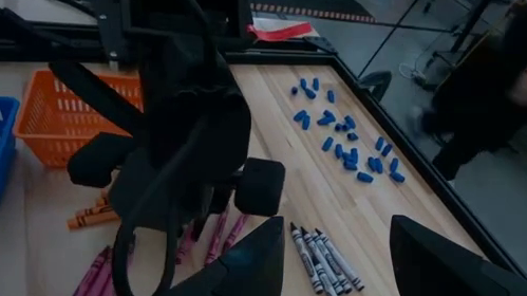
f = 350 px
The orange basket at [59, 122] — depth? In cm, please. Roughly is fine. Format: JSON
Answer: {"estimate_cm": 41}
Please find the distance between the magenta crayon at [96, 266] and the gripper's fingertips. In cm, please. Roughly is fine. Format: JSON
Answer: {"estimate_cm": 30}
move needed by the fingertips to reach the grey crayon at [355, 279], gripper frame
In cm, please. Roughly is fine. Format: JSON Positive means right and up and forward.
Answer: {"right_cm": 5, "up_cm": -20, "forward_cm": 23}
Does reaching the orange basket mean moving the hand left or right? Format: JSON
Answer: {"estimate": "left"}
